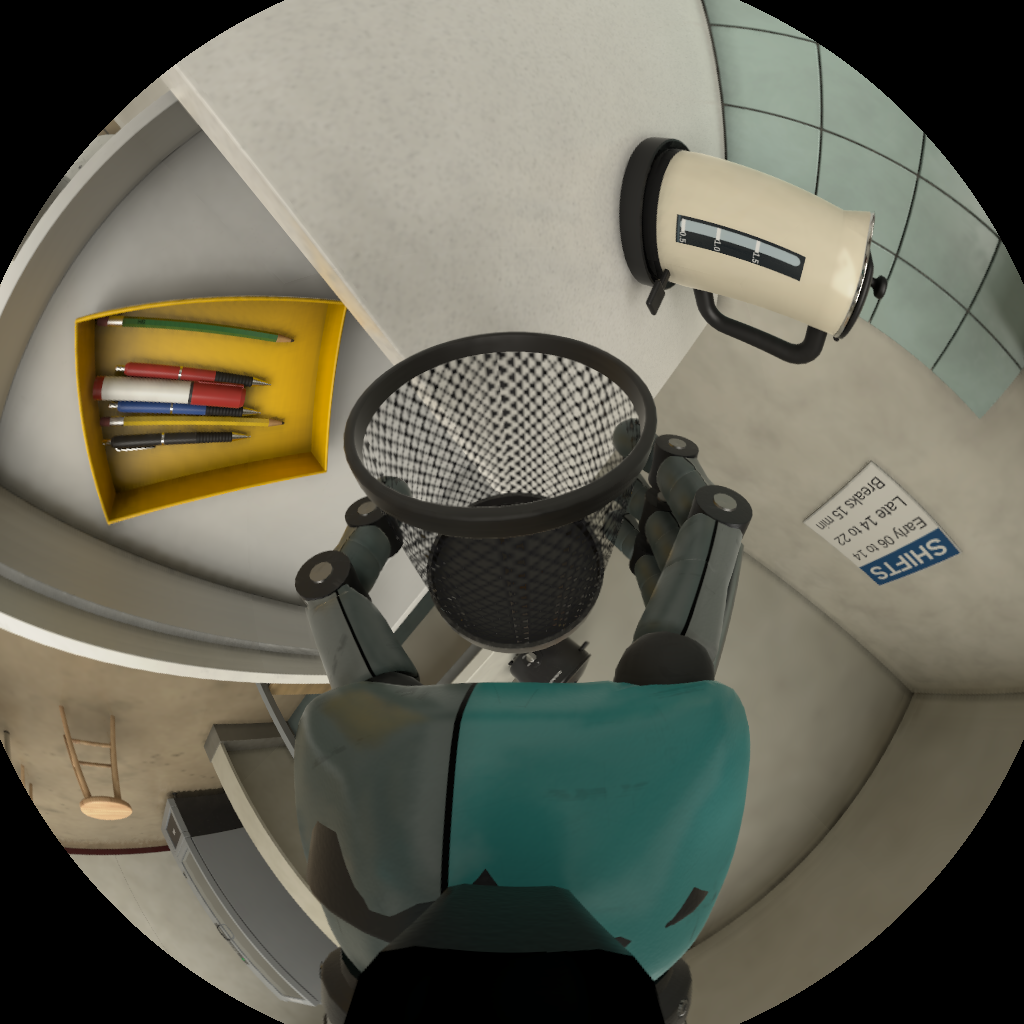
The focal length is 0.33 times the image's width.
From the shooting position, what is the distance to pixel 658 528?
0.306ft

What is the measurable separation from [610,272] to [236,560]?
0.471 meters

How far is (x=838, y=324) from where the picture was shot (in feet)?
0.507

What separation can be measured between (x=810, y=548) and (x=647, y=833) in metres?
1.352

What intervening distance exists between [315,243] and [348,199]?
0.025m

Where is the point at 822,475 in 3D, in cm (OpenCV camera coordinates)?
(82.7, -9.7, 62.7)

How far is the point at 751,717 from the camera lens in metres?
0.999

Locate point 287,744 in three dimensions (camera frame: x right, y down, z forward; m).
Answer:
(-0.945, 0.979, 0.959)

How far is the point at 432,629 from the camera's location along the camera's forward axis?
1593mm

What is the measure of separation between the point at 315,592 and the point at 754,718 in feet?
5.469

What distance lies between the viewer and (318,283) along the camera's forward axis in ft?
0.663

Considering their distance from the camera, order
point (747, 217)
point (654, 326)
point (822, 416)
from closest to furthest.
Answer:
point (747, 217), point (654, 326), point (822, 416)

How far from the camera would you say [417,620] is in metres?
1.631

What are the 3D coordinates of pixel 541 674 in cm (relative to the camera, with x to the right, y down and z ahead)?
(9.6, 52.7, 100.7)

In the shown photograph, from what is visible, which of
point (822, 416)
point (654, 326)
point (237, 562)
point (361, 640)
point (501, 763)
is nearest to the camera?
point (501, 763)

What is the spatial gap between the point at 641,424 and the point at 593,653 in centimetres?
144.0

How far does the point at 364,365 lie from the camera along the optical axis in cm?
28.4

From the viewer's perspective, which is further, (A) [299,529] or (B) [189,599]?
(A) [299,529]

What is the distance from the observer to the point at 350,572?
0.267 feet

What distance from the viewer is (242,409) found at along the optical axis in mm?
206

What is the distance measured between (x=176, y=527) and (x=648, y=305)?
0.483m

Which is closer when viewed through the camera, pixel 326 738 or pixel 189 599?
pixel 326 738

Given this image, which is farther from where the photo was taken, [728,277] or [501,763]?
[728,277]
